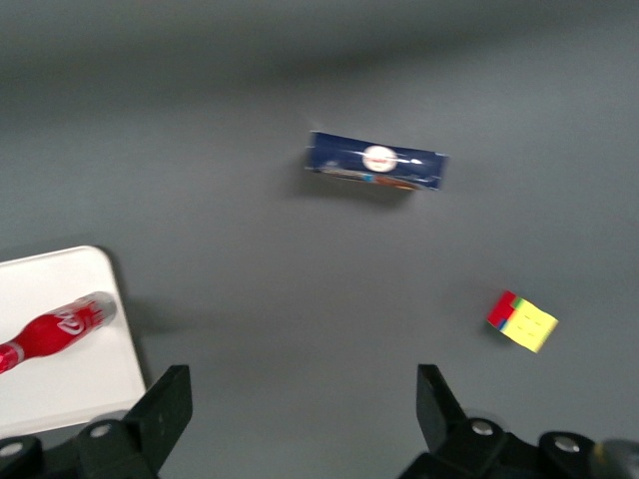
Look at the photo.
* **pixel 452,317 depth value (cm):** 58.7
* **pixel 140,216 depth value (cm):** 56.2
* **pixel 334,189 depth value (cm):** 56.0
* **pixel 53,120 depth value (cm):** 54.2
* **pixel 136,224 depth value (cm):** 56.3
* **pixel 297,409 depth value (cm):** 60.3
